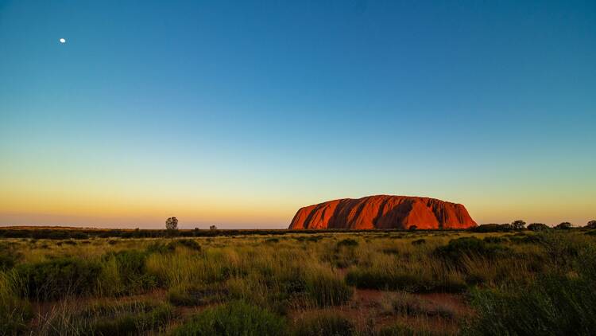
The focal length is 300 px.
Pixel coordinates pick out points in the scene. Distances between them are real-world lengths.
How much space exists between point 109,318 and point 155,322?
0.89m

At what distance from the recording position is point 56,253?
1497 centimetres

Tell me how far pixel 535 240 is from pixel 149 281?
16.0m

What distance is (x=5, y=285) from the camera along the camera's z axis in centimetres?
625

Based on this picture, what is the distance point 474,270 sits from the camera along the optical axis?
803 centimetres

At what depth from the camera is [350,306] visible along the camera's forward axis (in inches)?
226

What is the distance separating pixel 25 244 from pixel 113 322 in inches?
1212

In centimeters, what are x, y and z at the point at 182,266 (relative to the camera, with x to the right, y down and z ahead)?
(-353, 300, 921)

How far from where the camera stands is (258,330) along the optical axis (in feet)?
11.0

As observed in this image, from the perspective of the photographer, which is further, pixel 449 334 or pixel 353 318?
pixel 353 318

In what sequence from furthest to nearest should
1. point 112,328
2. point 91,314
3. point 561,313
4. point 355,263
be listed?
point 355,263 → point 91,314 → point 112,328 → point 561,313

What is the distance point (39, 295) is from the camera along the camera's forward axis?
690 cm

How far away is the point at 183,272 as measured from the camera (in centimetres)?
866

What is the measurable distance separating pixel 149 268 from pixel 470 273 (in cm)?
917

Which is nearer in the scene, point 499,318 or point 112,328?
point 499,318

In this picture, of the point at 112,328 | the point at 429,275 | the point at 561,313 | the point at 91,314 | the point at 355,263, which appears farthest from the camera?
the point at 355,263

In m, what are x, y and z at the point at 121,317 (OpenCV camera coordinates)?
(-2.76, 2.33, 4.71)

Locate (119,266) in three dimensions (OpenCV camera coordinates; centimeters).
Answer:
(-514, 283, 868)

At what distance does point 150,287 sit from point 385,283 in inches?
241

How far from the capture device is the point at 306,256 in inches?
451

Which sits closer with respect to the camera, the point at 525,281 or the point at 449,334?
the point at 449,334

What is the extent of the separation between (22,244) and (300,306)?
29.8m

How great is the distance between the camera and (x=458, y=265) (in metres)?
9.38
